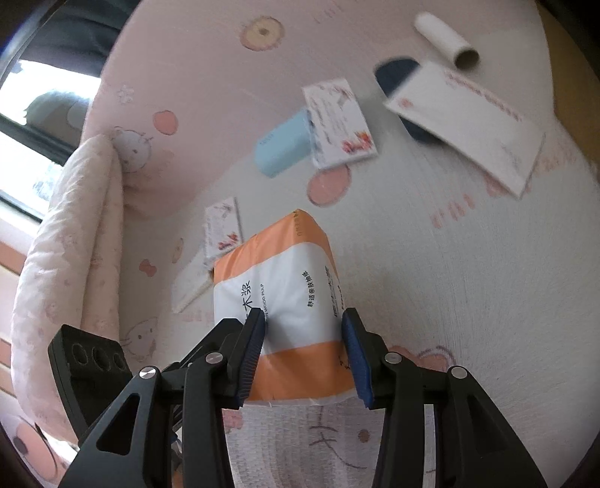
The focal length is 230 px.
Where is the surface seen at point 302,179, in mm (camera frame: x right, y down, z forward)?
(1, -91, 274)

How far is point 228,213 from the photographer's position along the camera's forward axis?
1.140 ft

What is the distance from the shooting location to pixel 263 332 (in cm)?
11.4

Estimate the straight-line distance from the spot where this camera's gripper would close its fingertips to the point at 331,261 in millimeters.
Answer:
36

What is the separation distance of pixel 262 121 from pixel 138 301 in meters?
0.523

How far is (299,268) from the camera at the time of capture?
0.121 meters

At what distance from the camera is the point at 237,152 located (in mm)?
403

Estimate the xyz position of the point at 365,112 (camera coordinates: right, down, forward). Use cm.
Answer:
(7.8, -17.4, 23.9)

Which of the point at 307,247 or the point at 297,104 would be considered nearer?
the point at 307,247

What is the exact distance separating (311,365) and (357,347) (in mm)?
30

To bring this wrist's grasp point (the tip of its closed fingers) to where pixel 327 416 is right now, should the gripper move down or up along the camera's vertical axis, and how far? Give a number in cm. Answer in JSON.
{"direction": "down", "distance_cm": 9.8}

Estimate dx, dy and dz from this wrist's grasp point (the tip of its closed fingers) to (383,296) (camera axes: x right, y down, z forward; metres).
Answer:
(0.061, -0.004, 0.038)

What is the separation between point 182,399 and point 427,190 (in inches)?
8.27

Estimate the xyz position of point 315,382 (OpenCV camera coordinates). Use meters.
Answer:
(0.006, 0.062, 0.099)

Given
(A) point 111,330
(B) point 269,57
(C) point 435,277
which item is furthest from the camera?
(A) point 111,330

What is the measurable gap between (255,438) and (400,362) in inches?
8.37

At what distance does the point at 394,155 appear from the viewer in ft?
0.651

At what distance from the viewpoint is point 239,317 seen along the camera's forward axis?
133 mm

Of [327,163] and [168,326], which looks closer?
[327,163]

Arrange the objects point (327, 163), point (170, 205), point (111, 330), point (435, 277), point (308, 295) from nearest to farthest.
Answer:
point (308, 295), point (435, 277), point (327, 163), point (111, 330), point (170, 205)

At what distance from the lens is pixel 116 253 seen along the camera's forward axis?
0.394 metres

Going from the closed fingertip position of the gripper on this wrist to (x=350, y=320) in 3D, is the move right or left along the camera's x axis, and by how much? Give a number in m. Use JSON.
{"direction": "right", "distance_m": 0.021}

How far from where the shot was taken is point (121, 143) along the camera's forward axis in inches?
15.61

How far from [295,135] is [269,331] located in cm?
24.5

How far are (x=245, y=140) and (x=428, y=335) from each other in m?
0.409

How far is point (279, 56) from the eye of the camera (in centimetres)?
26.0

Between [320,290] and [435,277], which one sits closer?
[320,290]
